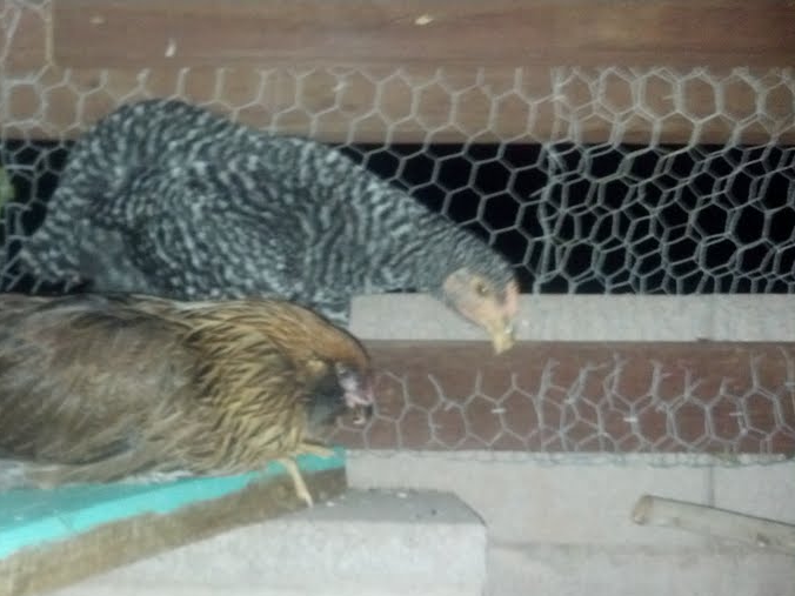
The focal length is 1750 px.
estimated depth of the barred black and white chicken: 1197mm
